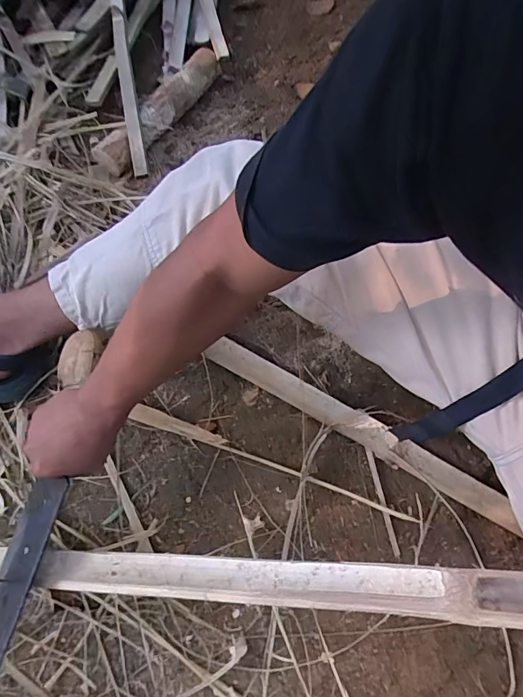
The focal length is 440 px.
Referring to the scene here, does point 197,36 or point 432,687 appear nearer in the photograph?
point 432,687

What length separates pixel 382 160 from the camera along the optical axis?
0.706 feet

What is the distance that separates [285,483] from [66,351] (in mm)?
336

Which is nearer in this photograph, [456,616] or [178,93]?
[456,616]

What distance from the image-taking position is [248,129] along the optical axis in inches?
33.75

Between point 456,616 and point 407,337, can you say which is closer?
point 456,616

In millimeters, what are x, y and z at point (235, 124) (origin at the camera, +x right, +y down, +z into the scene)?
(-52, -442, 868)

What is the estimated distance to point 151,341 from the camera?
0.379 metres

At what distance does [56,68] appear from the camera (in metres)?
0.889

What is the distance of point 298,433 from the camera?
25.26 inches

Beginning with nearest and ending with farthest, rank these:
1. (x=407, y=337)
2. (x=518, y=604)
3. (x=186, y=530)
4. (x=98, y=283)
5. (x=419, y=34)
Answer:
(x=419, y=34)
(x=518, y=604)
(x=407, y=337)
(x=98, y=283)
(x=186, y=530)

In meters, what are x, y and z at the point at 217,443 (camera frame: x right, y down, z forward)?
(-0.060, 0.131, 0.604)

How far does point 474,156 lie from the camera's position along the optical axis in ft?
0.637

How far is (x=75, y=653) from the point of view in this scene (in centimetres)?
54.4

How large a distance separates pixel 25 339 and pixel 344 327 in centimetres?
41.9

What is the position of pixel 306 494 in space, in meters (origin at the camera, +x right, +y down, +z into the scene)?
(0.063, 0.203, 0.609)

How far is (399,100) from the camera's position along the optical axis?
190 mm

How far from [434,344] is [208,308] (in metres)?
0.232

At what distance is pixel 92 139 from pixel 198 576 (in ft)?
2.502

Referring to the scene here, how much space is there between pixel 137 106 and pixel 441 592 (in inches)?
34.02

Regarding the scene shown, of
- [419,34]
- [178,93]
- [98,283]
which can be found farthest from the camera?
[178,93]

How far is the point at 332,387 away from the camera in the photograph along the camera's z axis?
2.186 ft

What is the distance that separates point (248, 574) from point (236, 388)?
286mm
